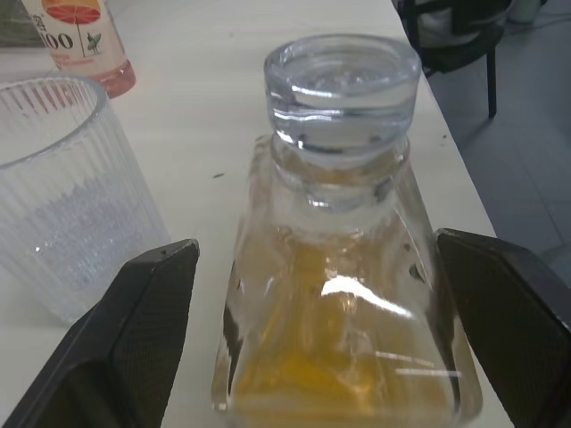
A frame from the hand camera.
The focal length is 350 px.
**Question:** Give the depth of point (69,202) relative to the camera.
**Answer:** Depth: 12.5 cm.

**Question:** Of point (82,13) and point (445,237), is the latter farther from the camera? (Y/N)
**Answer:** N

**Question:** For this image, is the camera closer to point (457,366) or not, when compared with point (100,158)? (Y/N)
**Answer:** Y

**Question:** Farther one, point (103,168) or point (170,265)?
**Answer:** Point (103,168) is the farther one.

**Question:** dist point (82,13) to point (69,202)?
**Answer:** Just about 24.2 cm.

